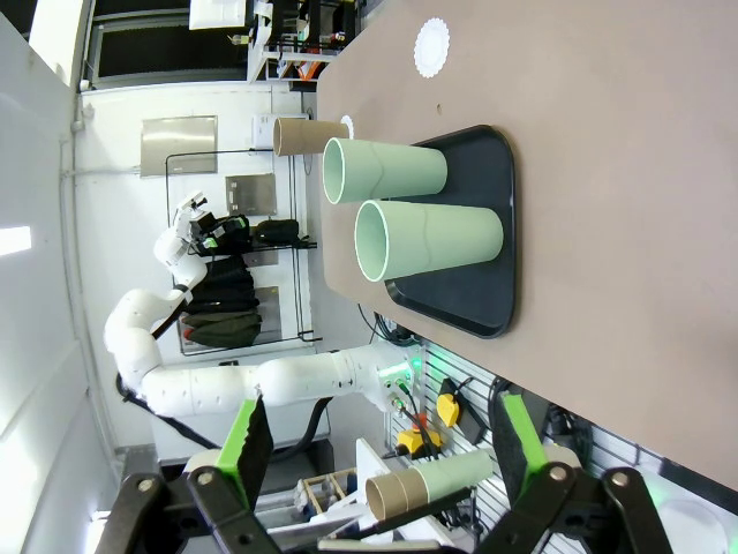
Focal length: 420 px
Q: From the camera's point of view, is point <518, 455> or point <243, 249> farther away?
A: point <243, 249>
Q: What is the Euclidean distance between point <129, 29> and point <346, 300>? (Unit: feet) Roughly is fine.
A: 12
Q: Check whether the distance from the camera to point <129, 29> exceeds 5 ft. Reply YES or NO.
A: YES
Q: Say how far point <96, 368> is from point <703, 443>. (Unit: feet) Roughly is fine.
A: 16
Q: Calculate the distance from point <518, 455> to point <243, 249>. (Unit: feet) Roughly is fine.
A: 13
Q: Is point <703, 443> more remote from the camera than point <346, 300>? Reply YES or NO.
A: NO
